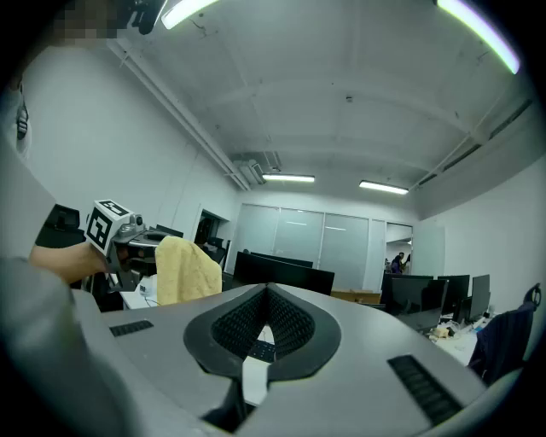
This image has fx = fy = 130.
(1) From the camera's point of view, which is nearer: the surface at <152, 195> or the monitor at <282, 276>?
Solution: the monitor at <282, 276>
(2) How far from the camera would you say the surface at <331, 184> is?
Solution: 3.3 m
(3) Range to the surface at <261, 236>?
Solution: 3.4 m
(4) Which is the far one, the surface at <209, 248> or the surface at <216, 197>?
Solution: the surface at <216, 197>
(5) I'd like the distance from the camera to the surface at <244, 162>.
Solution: 3.1 m
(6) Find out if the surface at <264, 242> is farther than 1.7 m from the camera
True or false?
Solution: true
